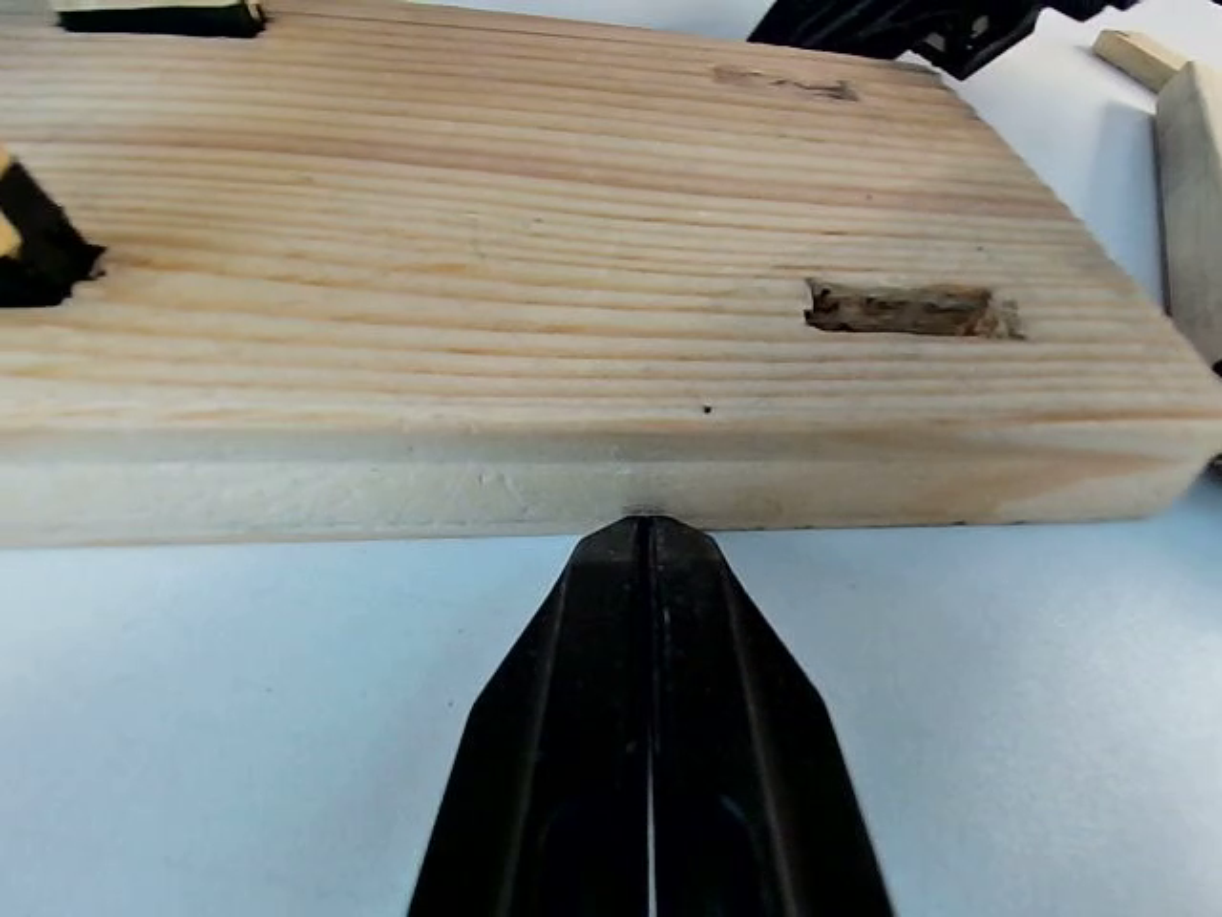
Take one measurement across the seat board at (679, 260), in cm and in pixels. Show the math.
True size ≈ 17.8 cm
Edges: (105, 274), (1101, 251)
Apparent size = sqrt((1101 - 105)^2 + (274 - 251)^2) = 996 px
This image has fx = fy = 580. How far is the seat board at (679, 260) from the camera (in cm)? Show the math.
Distance = focal length * true size / apparent size = 580 * 17.8 / 996 = 10.4 cm
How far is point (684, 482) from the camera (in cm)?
9.2
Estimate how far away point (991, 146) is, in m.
0.141
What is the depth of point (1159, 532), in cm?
12.1
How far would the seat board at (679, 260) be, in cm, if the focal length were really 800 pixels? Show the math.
Distance = focal length * true size / apparent size = 800 * 17.8 / 996 = 14.3 cm
